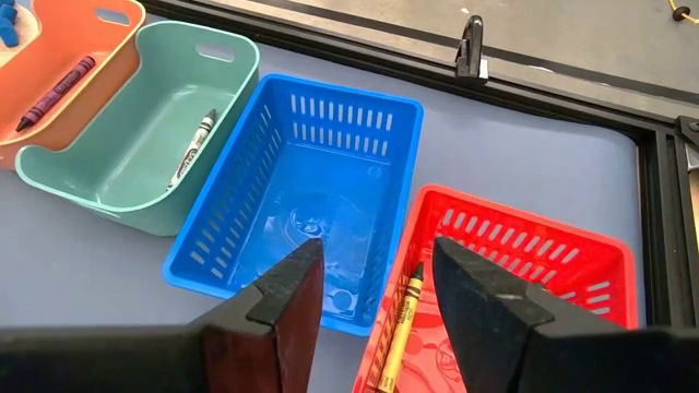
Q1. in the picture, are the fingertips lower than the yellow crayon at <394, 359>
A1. Nope.

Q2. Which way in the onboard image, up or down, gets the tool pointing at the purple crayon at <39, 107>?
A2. Needs to go up.

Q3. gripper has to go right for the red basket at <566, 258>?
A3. yep

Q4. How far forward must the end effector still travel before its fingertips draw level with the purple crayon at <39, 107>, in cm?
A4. The purple crayon at <39, 107> is 19.4 centimetres ahead.

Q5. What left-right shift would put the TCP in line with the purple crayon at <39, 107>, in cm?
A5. Approximately 25.9 centimetres left.

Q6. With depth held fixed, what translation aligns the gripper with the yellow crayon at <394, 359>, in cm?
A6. That's 1.5 centimetres right and 10.0 centimetres down.

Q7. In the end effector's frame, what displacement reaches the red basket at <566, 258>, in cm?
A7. You'd move 11.3 centimetres right, 4.8 centimetres down and 8.0 centimetres forward.

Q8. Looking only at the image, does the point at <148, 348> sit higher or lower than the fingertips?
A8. The point at <148, 348> is lower in the image.

